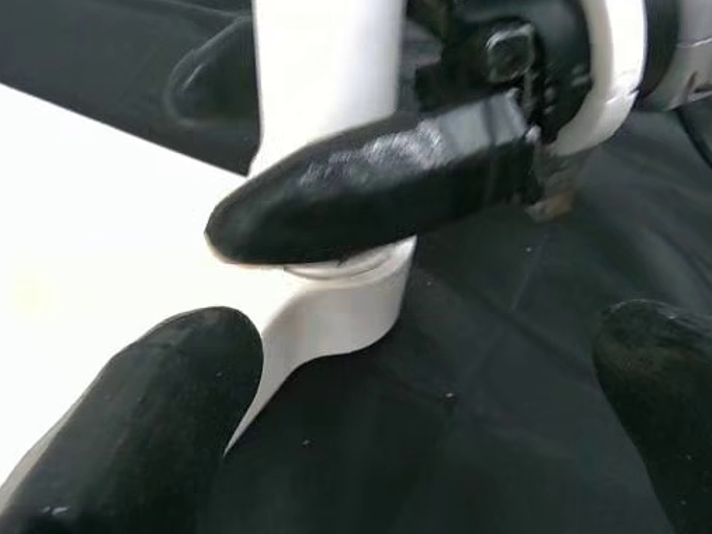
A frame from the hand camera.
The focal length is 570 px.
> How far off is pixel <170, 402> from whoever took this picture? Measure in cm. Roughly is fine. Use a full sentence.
The depth of pixel <170, 402> is 7 cm.
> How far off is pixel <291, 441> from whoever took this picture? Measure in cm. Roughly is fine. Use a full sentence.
The depth of pixel <291, 441> is 18 cm.
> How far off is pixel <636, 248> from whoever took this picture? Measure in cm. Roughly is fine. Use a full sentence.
The depth of pixel <636, 248> is 25 cm.
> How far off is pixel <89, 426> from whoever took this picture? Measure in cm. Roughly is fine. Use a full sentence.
The depth of pixel <89, 426> is 6 cm.
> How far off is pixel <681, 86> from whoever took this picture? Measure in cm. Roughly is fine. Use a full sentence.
The depth of pixel <681, 86> is 16 cm.
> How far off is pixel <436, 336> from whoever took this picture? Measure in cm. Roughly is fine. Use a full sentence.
The depth of pixel <436, 336> is 22 cm.
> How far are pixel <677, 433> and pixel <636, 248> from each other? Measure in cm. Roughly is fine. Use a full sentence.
Between pixel <677, 433> and pixel <636, 248>, the distance is 20 cm.
